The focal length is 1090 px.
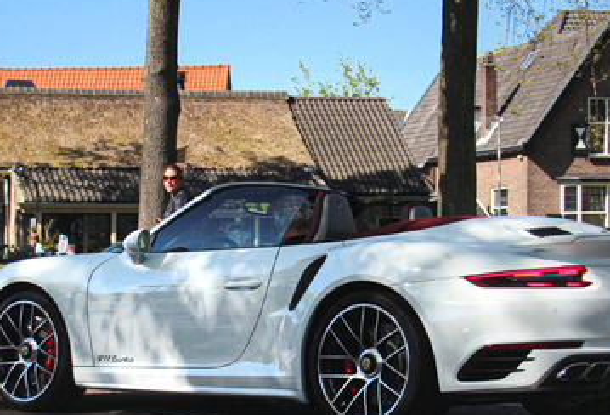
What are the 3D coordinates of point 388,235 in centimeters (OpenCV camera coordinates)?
(46, 16, 606)

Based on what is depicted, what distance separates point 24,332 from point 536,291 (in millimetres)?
3558

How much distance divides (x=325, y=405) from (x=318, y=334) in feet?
1.29

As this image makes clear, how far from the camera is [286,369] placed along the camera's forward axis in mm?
6091

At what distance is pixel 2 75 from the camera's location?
64701 mm

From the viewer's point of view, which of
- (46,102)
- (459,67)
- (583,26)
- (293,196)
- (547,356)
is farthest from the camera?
(46,102)

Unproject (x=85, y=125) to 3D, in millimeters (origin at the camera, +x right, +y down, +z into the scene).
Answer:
(-8014, -3012, 40109)

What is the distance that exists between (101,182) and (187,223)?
31.0m

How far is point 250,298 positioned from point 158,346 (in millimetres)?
732

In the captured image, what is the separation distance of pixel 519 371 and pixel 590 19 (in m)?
12.7

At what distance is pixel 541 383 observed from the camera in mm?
5274

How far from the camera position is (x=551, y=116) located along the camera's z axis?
138 ft

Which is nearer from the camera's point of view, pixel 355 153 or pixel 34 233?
pixel 34 233

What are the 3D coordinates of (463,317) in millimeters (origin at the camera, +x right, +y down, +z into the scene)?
(787, 546, 5420)

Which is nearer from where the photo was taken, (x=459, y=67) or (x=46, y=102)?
(x=459, y=67)

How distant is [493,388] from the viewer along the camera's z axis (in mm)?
5367

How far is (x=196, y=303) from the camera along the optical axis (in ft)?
21.3

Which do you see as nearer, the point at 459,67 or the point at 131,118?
the point at 459,67

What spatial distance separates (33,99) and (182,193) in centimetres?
3158

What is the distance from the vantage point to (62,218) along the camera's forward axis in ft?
122

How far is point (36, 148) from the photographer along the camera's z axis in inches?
1523

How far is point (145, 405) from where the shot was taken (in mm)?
7505

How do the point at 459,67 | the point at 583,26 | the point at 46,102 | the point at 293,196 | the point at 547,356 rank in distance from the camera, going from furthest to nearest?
1. the point at 46,102
2. the point at 583,26
3. the point at 459,67
4. the point at 293,196
5. the point at 547,356
